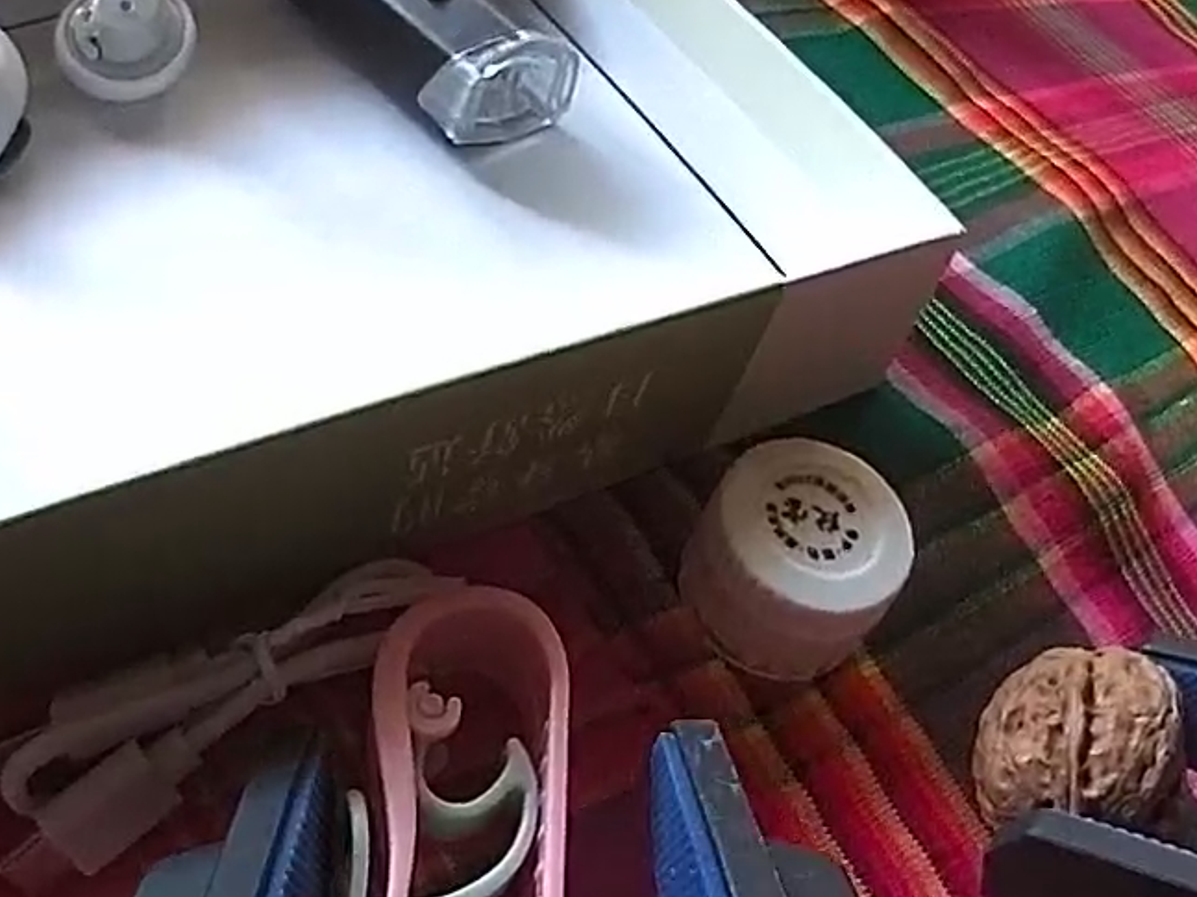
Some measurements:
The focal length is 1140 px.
### Image-space vertical direction needed to move the box at [248, 339] onto the white round gadget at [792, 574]: up or down?
down

### State whether the box at [248, 339] lies to the right or left of the white round gadget as seen in the image.
left

### From this view, does the white round gadget appear narrower than 2 in? Reply YES or NO.
YES

